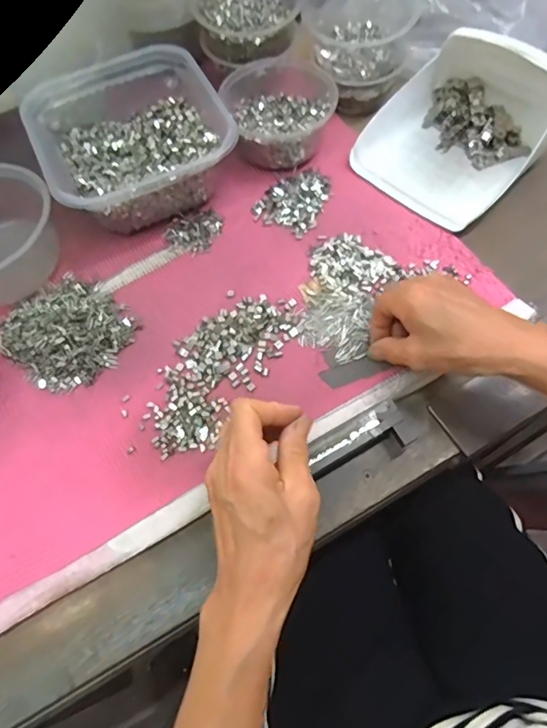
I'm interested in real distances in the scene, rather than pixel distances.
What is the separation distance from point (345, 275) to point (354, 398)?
0.383ft

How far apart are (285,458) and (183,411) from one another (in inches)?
4.78

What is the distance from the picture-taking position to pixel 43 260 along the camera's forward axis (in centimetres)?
45.3

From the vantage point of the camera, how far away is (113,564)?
36.0cm

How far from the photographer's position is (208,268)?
0.467 m

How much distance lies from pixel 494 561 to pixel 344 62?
55.5cm

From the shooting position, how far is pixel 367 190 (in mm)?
495

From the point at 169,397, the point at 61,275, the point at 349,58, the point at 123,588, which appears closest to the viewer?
the point at 123,588

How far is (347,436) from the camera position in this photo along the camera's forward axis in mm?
373

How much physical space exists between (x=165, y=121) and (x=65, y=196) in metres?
0.161

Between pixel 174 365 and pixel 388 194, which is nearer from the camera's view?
pixel 174 365

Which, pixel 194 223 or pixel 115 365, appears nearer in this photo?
pixel 115 365

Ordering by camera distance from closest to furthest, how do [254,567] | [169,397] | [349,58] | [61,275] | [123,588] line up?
[254,567]
[123,588]
[169,397]
[61,275]
[349,58]

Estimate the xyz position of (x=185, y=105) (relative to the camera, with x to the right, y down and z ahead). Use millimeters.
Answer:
(-90, -266, 505)

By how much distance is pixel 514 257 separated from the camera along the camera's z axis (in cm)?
46.3

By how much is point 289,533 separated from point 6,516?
236 mm

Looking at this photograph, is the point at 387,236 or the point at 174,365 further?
the point at 387,236

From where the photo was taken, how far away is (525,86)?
0.500 meters

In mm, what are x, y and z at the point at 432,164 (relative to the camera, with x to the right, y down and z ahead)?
(166, -209, 514)

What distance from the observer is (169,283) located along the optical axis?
46.1cm

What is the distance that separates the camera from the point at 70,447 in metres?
0.402

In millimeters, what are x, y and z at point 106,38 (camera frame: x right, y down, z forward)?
(-184, -360, 544)

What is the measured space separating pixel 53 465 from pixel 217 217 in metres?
0.275
